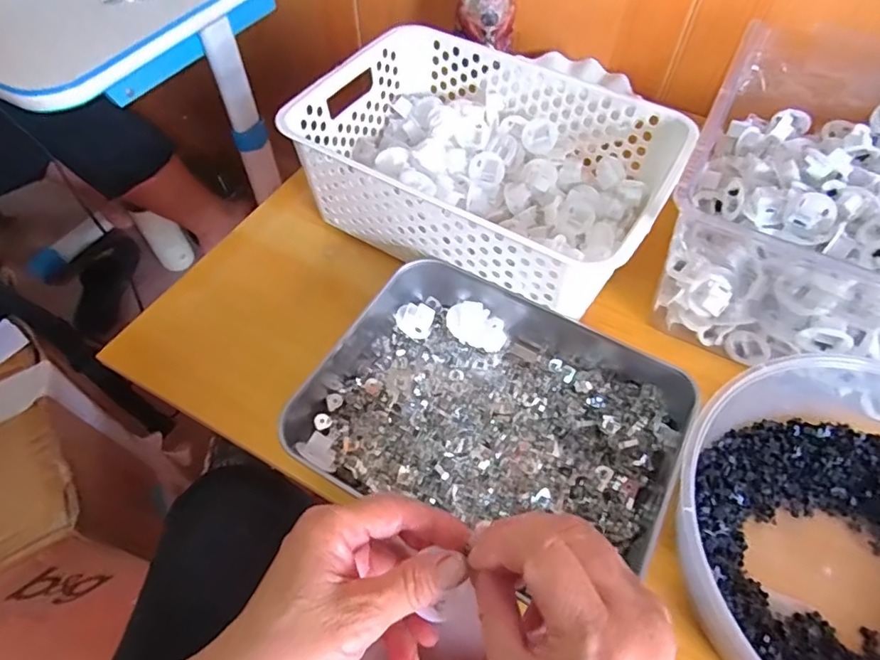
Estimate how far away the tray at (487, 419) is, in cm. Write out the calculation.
Opposite edges: (296, 392), (665, 514)
Real size: about 29.2 cm
Apparent size = sqrt((665 - 296)^2 + (514 - 392)^2) = 389 px
Focal length: about 540 px
Depth = focal length * real size / apparent size = 540 * 29.2 / 389 = 40.5 cm
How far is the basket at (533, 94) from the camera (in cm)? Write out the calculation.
Opposite edges: (283, 106), (648, 234)
Real size: about 35.3 cm
Apparent size = sqrt((648 - 283)^2 + (234 - 106)^2) = 387 px
Depth = focal length * real size / apparent size = 540 * 35.3 / 387 = 49.3 cm
